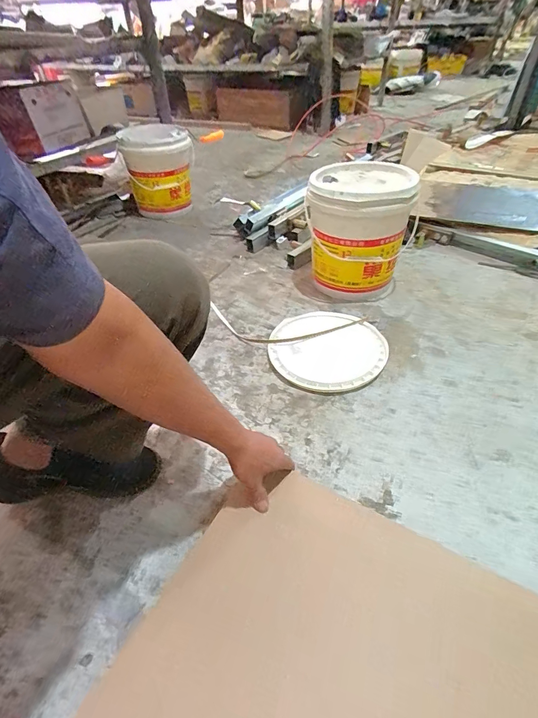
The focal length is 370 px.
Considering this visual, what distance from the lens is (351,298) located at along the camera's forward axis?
106.1cm

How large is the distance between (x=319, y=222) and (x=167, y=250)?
680 millimetres

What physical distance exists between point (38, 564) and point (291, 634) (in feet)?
1.282

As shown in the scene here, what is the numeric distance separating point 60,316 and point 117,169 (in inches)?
63.24

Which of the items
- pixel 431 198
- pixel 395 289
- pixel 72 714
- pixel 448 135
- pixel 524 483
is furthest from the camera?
pixel 448 135

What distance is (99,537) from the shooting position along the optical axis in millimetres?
592

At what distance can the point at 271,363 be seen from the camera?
870 mm

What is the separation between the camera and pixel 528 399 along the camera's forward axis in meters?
0.771

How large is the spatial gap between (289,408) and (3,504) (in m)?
0.535

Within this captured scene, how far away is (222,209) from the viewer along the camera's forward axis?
1.681m

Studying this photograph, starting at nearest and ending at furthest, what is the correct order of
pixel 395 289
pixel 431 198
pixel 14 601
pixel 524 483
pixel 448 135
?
pixel 14 601
pixel 524 483
pixel 395 289
pixel 431 198
pixel 448 135

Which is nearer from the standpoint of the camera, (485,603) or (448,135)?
(485,603)

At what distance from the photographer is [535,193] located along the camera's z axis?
47.34 inches

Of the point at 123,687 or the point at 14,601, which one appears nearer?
the point at 123,687

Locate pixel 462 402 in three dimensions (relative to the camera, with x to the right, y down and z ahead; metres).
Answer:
(0.398, 0.089, 0.766)

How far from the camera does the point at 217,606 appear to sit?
0.520m

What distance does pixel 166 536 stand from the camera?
1.927 feet

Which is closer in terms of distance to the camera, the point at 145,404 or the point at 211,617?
the point at 145,404

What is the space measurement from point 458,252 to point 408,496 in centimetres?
92.1

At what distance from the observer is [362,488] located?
0.636 meters

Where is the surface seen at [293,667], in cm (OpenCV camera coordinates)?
(3.1, 38.8, 46.9)

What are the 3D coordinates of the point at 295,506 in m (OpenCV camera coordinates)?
(0.041, 0.226, 0.569)

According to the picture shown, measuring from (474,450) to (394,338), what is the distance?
1.102 ft
